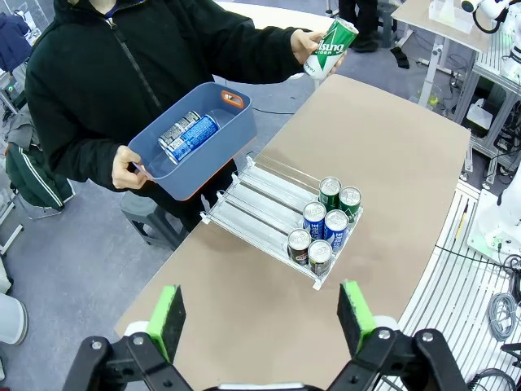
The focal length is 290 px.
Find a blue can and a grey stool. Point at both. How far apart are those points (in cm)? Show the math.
Blue can: at (335, 221), depth ~ 61.7 cm
Grey stool: at (142, 211), depth ~ 146.7 cm
Gap in the image plane ~ 79.8 cm
Depth gap = 146.7 - 61.7 = 85.0 cm
Straight-line distance = sqrt(gap in the image plane**2 + depth gap**2) = sqrt(79.8**2 + 85.0**2) = 116.6 cm
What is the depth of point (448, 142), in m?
0.845
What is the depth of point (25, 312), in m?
1.610
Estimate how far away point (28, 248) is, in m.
1.961
